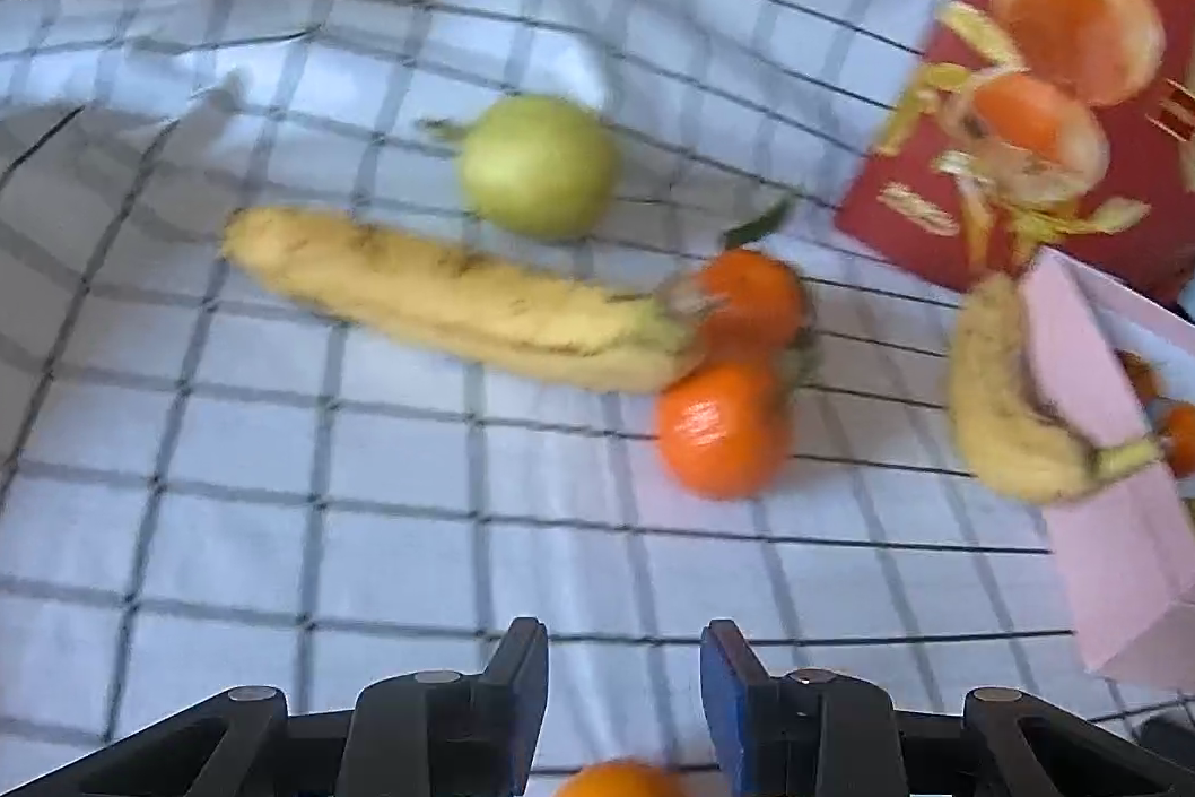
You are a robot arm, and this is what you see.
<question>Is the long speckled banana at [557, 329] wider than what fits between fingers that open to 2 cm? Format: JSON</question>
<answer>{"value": true}</answer>
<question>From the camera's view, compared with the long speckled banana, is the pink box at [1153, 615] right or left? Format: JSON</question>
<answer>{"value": "right"}</answer>
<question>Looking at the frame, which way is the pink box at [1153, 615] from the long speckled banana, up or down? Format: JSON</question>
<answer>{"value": "down"}</answer>
